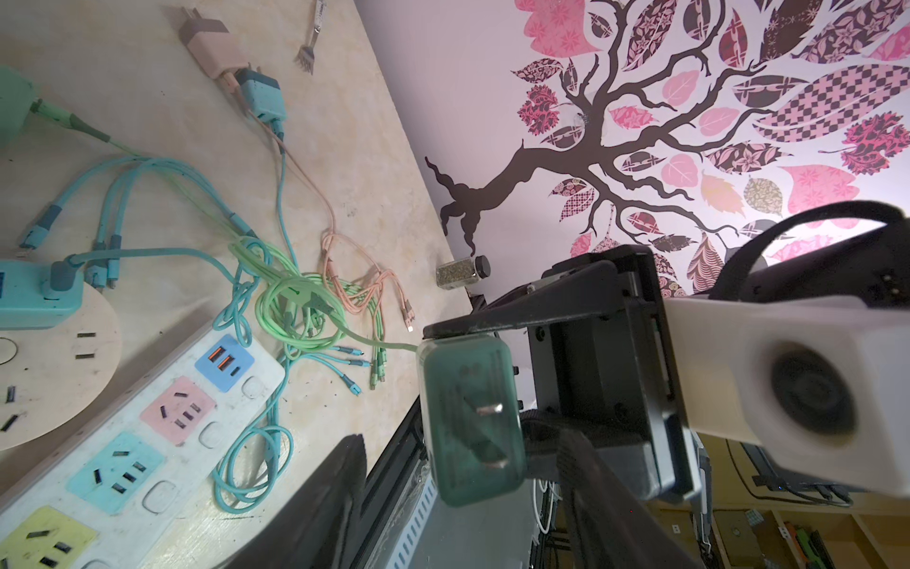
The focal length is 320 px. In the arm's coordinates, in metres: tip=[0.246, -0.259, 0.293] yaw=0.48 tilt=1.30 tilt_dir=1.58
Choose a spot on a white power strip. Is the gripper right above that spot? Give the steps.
White power strip: at (123, 444)
Spot straight below the gripper: (457, 454)
Error right in the image ≈ -0.008 m
Error up in the image ≈ 0.017 m
Image right, in the arm's axes = (cos(yaw), sin(yaw)) = (cos(0.48), sin(0.48)) = (0.887, 0.462)
Image up, in the arm's axes = (-sin(yaw), cos(yaw)) = (-0.462, 0.887)
Move = error right · image right + error up · image up = -0.008 · (0.887, 0.462) + 0.017 · (-0.462, 0.887) = (-0.015, 0.011) m
Target = tip + move = (0.246, -0.259) + (-0.015, 0.011) = (0.231, -0.248) m
Distance to move = √((-0.015)² + 0.011²) = 0.019 m
Lined up (within 0.02 m)? 0.019 < 0.02, so yes
